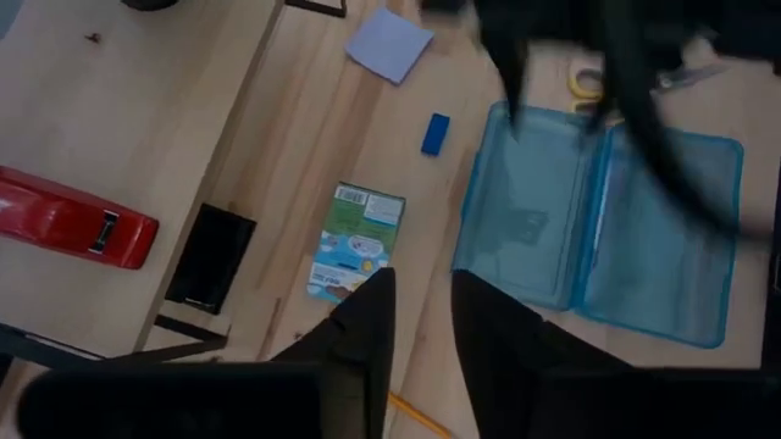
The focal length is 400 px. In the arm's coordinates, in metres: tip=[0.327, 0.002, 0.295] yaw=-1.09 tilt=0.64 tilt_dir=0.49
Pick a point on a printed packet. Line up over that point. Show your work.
Printed packet: pixel (355, 239)
Spot straight below the gripper: (408, 328)
Offset right in the picture ~ -0.051 m
Offset up in the picture ~ 0.084 m
Picture right, in the arm's axes = (cos(yaw), sin(yaw)) = (cos(-1.09), sin(-1.09)) = (0.462, -0.887)
Picture up, in the arm's axes = (-sin(yaw), cos(yaw)) = (0.887, 0.462)
Move = offset right * picture right + offset up * picture up = -0.051 * (0.462, -0.887) + 0.084 * (0.887, 0.462) = (0.051, 0.084) m
New position = tip + move = (0.327, 0.002) + (0.051, 0.084) = (0.378, 0.086) m
Distance to move = sqrt(0.051**2 + 0.084**2) = 0.098 m
Lined up to begin with (within 0.02 m)? 0.098 >= 0.02, so no
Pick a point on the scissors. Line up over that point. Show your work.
Scissors: pixel (588, 81)
Spot straight below the gripper: (408, 328)
Offset right in the picture ~ 0.211 m
Offset up in the picture ~ 0.272 m
Picture right, in the arm's axes = (cos(yaw), sin(yaw)) = (cos(-1.09), sin(-1.09)) = (0.462, -0.887)
Picture up, in the arm's axes = (-sin(yaw), cos(yaw)) = (0.887, 0.462)
Move = offset right * picture right + offset up * picture up = 0.211 * (0.462, -0.887) + 0.272 * (0.887, 0.462) = (0.339, -0.061) m
New position = tip + move = (0.327, 0.002) + (0.339, -0.061) = (0.666, -0.059) m
Distance to move = sqrt(0.339**2 + (-0.061)**2) = 0.344 m
Lined up to begin with (within 0.02 m)? 0.344 >= 0.02, so no
